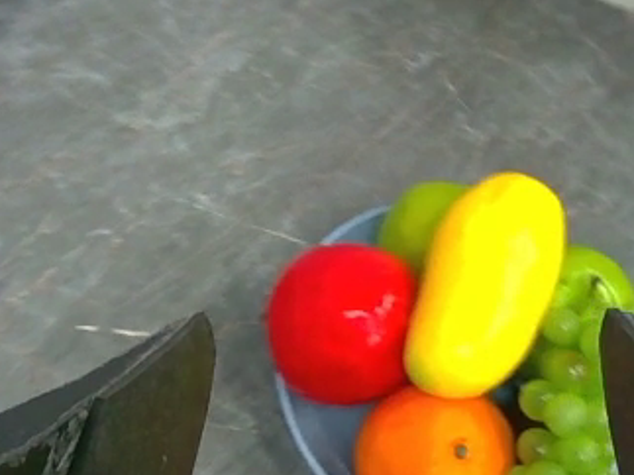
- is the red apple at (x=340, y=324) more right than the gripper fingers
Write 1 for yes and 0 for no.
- 0
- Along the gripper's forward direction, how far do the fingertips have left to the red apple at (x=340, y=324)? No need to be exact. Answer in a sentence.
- In the pointing direction, the distance still to close between the jaws and the red apple at (x=340, y=324) is 111 mm.
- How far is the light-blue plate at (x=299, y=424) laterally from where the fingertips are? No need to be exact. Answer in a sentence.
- With respect to the gripper tips, the lateral displacement of the light-blue plate at (x=299, y=424) is 55 mm to the left.
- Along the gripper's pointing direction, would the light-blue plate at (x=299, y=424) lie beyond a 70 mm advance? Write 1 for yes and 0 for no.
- 1
